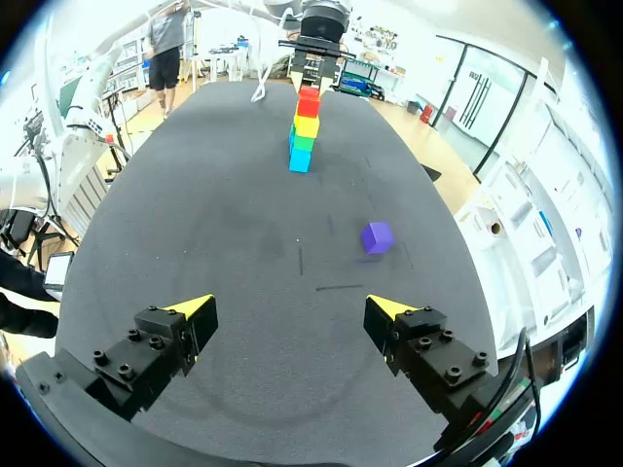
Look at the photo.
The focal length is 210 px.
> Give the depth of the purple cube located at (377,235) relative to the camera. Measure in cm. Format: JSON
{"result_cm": 24.2}
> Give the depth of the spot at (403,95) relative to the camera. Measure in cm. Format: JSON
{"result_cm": 348.4}
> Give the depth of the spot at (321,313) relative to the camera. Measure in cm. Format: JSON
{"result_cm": 19.9}
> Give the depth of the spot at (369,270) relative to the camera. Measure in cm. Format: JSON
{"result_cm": 23.8}
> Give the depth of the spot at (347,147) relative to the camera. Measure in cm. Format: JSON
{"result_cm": 41.1}
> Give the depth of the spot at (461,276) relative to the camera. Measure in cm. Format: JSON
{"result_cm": 25.2}
